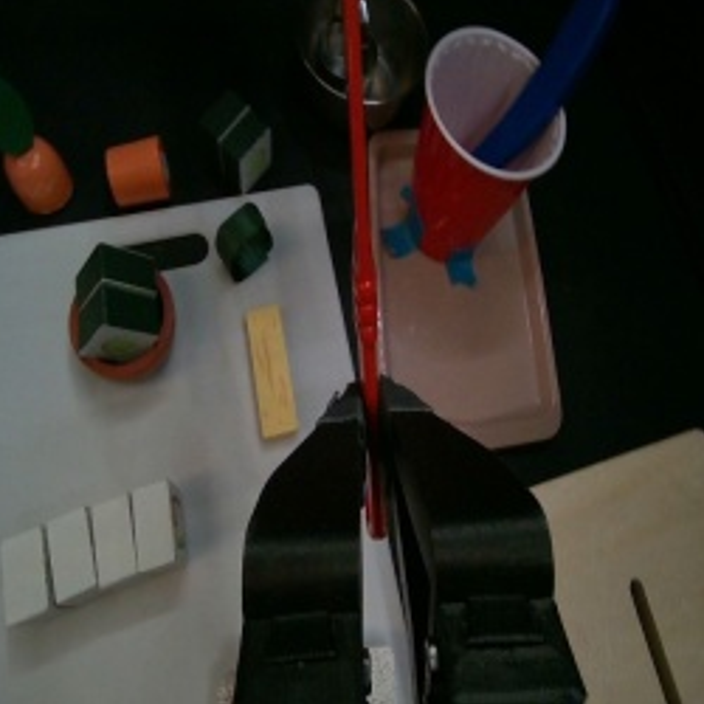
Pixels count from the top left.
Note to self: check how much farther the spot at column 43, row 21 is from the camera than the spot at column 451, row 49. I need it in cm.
9.6 cm.
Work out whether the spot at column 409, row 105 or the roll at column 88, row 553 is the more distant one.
The spot at column 409, row 105 is more distant.
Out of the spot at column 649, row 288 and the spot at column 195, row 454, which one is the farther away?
The spot at column 649, row 288, I'd say.
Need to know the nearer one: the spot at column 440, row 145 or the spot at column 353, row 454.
Going with the spot at column 353, row 454.
